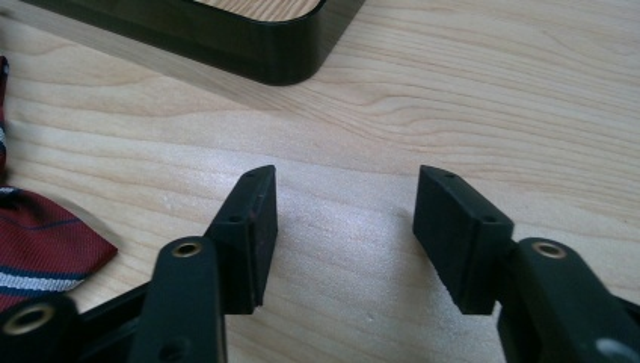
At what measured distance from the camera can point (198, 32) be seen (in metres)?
0.13

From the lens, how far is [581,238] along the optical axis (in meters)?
0.11

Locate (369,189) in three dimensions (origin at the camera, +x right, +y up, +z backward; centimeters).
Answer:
(1.8, -0.3, -11.6)

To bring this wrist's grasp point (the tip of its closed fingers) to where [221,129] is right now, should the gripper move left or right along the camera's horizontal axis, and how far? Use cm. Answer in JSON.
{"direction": "left", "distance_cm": 4.8}

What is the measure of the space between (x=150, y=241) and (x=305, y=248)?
0.05m

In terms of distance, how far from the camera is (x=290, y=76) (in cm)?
13.5

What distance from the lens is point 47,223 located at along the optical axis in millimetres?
103

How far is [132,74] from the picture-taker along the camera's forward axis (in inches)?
5.72

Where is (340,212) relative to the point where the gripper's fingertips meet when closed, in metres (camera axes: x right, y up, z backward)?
(-0.002, -0.004, 0.000)

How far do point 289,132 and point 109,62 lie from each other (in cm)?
9.3

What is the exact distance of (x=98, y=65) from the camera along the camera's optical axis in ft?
0.49

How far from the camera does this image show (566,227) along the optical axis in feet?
0.36

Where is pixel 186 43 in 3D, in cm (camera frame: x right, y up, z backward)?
(-5.8, 6.0, -14.1)

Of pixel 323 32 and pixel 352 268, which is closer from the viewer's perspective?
pixel 352 268

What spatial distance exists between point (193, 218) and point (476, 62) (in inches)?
5.39

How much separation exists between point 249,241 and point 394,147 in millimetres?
75

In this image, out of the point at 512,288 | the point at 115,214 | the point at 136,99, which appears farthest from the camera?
the point at 136,99

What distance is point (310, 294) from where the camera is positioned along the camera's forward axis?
0.10 metres

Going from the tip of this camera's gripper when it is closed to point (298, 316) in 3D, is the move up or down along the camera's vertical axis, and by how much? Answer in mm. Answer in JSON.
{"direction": "down", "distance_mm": 33}

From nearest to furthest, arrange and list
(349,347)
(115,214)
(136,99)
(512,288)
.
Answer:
(512,288) < (349,347) < (115,214) < (136,99)

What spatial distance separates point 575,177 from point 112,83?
190 mm

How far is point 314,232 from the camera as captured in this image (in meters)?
0.11

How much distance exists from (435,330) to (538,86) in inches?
4.48

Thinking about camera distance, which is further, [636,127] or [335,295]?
[636,127]

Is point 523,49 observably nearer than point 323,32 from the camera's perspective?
No

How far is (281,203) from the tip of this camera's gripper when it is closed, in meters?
0.02

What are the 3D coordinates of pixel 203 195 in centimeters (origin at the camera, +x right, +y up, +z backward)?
(-4.1, -0.5, -11.5)
